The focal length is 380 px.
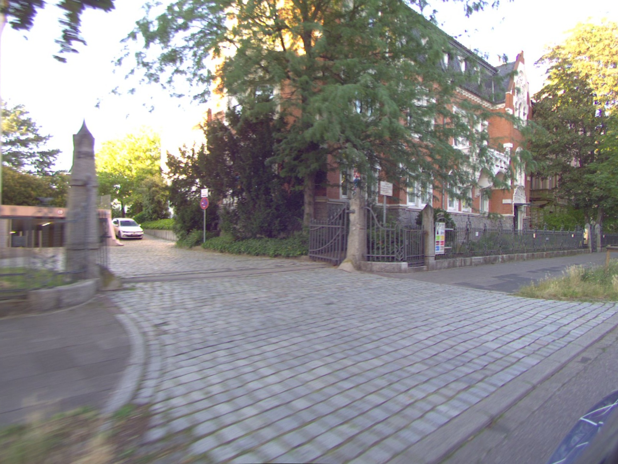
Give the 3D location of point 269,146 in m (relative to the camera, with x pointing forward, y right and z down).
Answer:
(15.02, -1.59, -3.24)

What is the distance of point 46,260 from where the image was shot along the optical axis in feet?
17.1

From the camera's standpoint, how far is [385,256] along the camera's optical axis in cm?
1174

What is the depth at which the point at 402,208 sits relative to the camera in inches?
687

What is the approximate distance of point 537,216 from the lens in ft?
120

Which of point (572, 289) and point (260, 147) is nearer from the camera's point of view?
point (572, 289)

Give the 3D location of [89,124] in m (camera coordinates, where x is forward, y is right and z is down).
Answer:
(6.59, -3.93, -1.85)

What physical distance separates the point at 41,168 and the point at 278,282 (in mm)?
41882

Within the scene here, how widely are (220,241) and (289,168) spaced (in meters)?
5.03

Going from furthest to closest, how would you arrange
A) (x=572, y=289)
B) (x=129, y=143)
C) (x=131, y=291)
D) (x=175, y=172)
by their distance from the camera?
1. (x=129, y=143)
2. (x=175, y=172)
3. (x=572, y=289)
4. (x=131, y=291)

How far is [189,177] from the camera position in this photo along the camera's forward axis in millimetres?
19875

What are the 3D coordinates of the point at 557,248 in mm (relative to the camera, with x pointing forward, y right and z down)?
(21717, 13443, 824)

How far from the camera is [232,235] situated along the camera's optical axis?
17.1 meters

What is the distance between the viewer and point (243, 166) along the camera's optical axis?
1490cm

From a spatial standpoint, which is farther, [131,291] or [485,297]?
[485,297]

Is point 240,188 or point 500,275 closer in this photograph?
point 500,275

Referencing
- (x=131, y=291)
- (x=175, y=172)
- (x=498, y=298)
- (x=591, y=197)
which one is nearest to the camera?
(x=131, y=291)

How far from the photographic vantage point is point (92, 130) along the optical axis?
6.54 metres

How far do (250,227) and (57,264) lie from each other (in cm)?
1110

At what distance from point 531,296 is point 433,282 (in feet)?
6.59

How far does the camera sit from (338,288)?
26.5 feet

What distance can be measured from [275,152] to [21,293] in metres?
11.2

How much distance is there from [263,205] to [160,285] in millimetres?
8437
